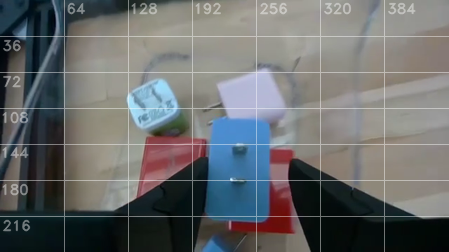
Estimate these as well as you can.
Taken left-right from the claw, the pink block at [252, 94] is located 0.9 cm right.
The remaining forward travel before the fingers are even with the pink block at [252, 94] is 7.3 cm.
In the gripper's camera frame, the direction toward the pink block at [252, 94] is up.
